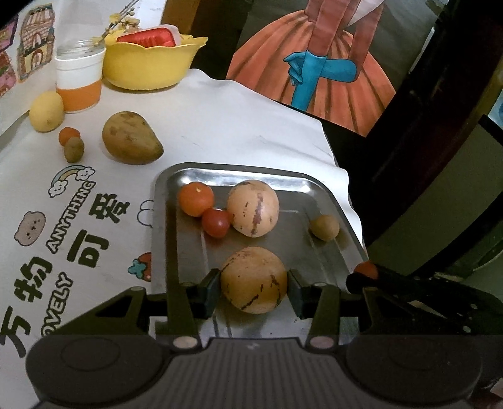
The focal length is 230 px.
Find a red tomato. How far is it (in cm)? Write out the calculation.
Pixel: (215, 220)
Endpoints: (201, 220), (229, 226)
Size in pixels = √((229 − 201)² + (226 − 220)²) = 29 px
Real size ≈ 2.4 cm
Depth = focal length × real size ÷ size in pixels = 230 × 2.4 ÷ 29 = 19.0 cm
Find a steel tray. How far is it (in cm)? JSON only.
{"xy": [182, 249], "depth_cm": 18.7}
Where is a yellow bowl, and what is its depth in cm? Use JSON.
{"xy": [131, 65], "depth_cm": 27.3}
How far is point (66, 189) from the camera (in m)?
0.18
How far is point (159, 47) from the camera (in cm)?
25.3
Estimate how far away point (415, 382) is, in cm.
3.5
